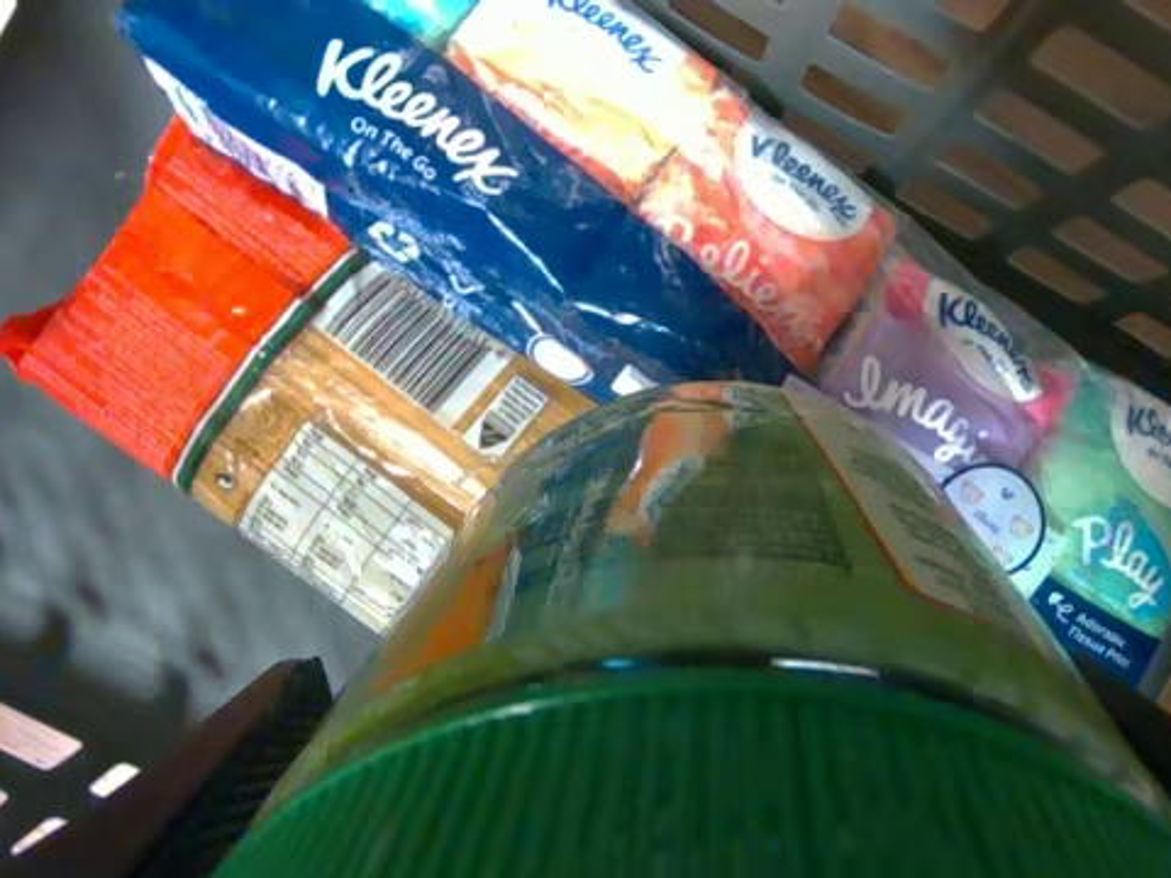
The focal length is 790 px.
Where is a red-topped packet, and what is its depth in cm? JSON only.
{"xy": [774, 218], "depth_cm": 18.5}
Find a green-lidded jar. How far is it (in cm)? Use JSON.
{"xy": [718, 674], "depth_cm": 5.5}
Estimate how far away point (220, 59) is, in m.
0.16
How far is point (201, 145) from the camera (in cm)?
18.9
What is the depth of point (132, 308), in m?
0.18
